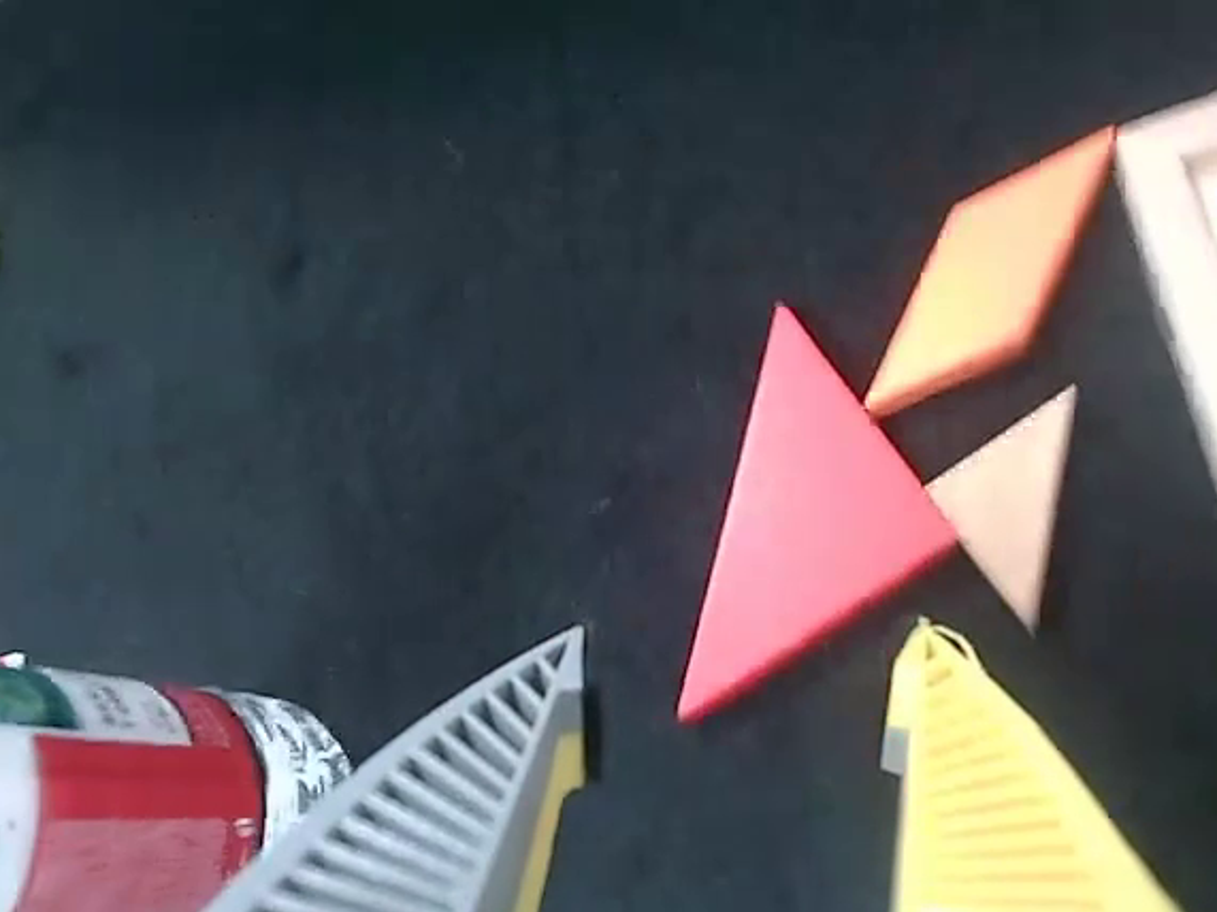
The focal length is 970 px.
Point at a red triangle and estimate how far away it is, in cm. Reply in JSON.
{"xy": [832, 523], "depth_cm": 20.6}
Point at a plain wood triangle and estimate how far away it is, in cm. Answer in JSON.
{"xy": [998, 495], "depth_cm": 19.8}
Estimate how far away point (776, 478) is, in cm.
21.3
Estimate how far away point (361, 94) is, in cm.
31.2
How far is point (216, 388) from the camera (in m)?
0.303
